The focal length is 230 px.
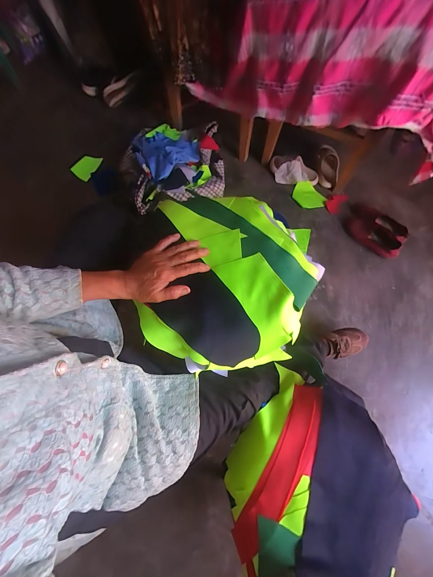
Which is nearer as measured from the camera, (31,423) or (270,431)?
(31,423)

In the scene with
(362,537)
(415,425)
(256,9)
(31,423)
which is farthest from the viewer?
(415,425)

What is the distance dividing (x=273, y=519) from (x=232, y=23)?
121.9 cm

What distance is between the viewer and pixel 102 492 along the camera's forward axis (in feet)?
1.033

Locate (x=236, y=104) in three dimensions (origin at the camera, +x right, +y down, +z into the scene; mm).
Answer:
(65, -606, 762)

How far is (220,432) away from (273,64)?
920 mm

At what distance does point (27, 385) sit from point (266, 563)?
0.521 metres

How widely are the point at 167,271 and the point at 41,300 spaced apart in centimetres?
19.3

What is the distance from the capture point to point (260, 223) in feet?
1.444

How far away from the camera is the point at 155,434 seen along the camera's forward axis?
15.11 inches

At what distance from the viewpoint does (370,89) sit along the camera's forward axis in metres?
0.570

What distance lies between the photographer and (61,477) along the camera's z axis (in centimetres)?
19.9

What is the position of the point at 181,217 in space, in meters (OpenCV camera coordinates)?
(-0.070, -0.139, 0.450)

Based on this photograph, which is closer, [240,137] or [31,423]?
[31,423]

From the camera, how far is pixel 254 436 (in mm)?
469

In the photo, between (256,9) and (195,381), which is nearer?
(195,381)

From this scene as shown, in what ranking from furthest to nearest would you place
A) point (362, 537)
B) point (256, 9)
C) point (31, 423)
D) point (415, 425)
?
point (415, 425) → point (256, 9) → point (362, 537) → point (31, 423)

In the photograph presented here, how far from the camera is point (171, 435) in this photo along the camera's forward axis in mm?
399

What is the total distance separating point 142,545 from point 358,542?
590mm

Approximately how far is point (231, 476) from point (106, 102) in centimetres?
148.4

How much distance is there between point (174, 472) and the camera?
1.299 feet

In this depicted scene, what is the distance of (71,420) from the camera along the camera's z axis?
24.0 centimetres

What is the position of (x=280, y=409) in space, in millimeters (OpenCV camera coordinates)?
(141, 269, 495)
